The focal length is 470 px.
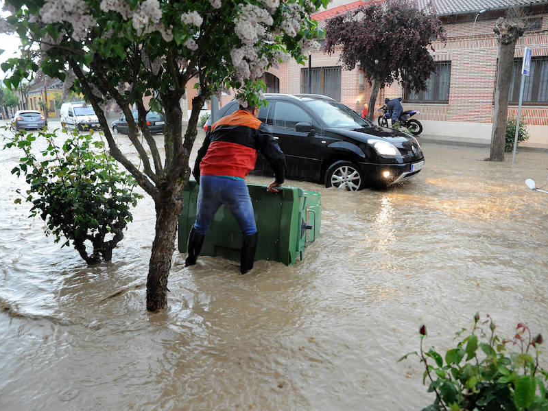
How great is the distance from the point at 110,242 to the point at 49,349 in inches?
70.5

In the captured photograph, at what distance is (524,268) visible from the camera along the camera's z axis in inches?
183

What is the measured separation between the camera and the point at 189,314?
12.4 ft

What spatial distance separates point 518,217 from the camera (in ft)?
21.9

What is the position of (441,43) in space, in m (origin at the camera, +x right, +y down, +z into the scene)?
(6.85, -6.63, 19.19)

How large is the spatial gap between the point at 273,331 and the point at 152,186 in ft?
4.60

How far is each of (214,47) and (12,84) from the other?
1254 mm

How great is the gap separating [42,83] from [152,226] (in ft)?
11.3

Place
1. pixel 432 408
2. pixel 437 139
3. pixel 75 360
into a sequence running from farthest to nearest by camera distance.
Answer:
pixel 437 139 → pixel 75 360 → pixel 432 408

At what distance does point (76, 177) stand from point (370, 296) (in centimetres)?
299

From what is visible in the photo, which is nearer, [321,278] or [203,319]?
[203,319]

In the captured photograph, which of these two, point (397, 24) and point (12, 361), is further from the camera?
point (397, 24)

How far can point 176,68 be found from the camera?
10.8 ft

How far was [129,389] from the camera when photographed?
282 cm

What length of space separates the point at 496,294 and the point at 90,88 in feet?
12.1

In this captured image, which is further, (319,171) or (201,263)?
(319,171)

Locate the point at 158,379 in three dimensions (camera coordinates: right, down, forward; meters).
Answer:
(-0.71, 1.07, 2.92)

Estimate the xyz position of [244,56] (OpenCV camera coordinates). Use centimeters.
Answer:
(-20, -99, 314)

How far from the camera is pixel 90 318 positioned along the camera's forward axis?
148 inches

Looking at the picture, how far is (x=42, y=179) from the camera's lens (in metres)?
4.48

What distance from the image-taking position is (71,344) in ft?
11.1

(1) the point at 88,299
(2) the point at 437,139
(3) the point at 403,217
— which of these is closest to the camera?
(1) the point at 88,299

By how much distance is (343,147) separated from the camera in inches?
317
